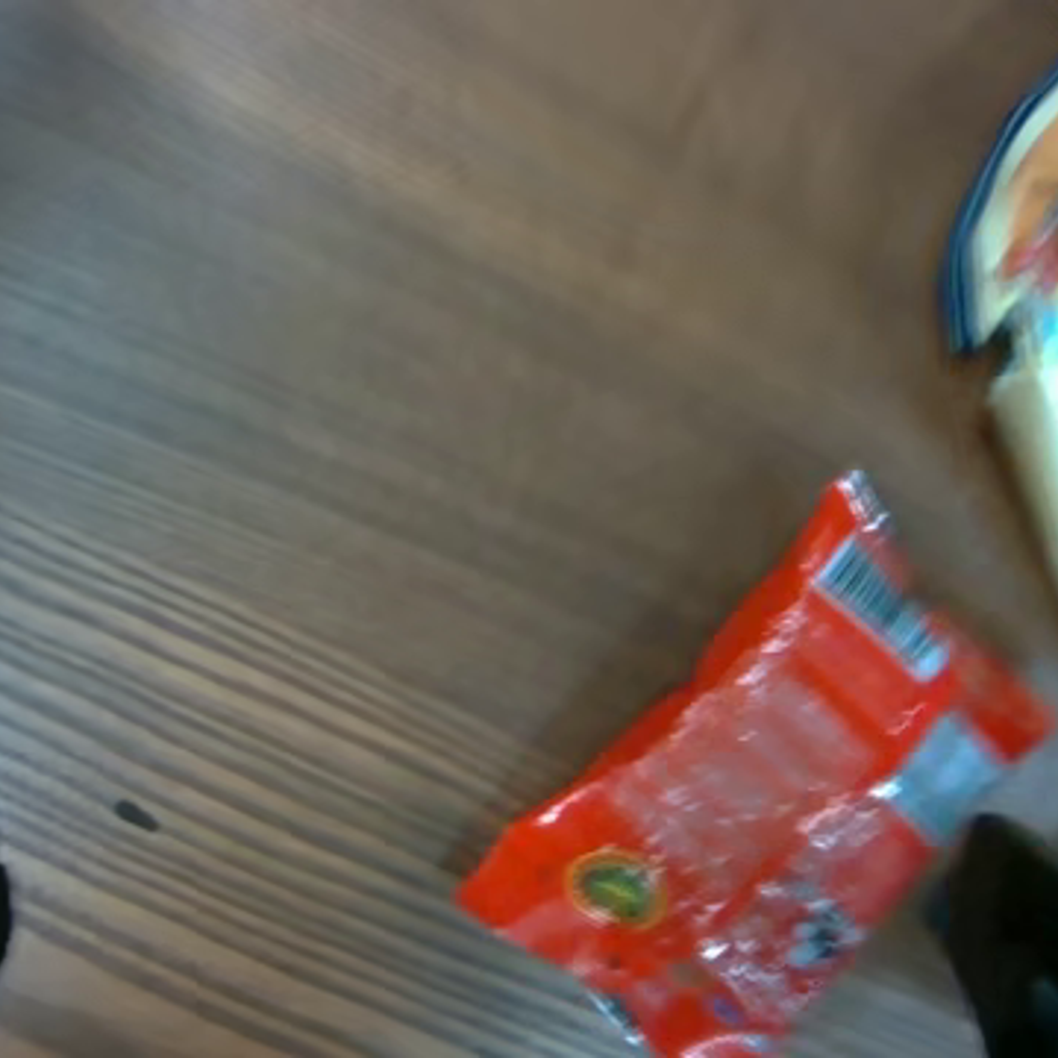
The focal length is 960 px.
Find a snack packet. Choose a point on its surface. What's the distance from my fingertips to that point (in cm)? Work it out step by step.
Where the fingertips would meet: pixel (471, 869), depth ≈ 9.5 cm
Snack packet: pixel (703, 871), depth ≈ 27.4 cm
Ahead = object depth - fingertip depth = 27.4 - 9.5 = 17.9 cm
Right of the fingertips ≈ 6.5 cm
Down from the fingertips ≈ 6.4 cm
Distance = sqrt(ahead^2 + right^2 + down^2) = sqrt(17.9^2 + 6.5^2 + 6.4^2) = 20.1 cm
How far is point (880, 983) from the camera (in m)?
0.316
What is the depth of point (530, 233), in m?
0.276
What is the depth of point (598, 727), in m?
0.292
